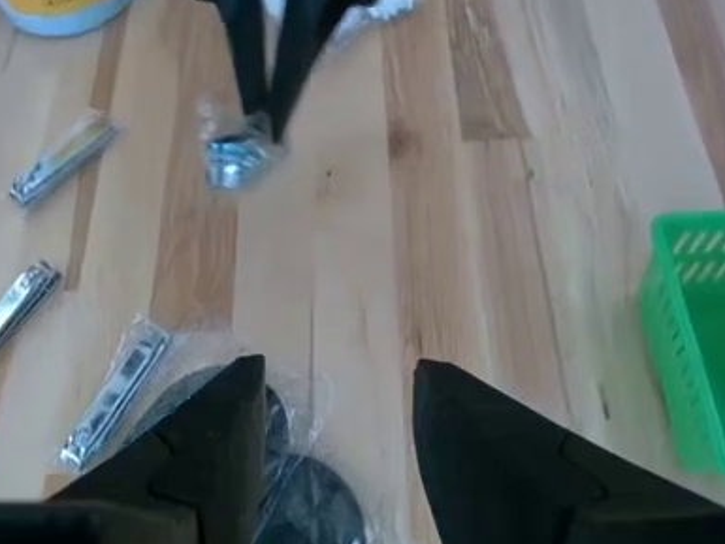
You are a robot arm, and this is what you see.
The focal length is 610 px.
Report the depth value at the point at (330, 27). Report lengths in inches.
approx. 8.5 in
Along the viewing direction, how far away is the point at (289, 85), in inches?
approx. 7.6 in
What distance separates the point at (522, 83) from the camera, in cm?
approx. 39.1 cm
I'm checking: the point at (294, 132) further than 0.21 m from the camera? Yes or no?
yes
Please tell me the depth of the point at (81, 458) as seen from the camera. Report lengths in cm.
approx. 28.1 cm
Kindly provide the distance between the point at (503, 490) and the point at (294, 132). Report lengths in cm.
approx. 32.7 cm
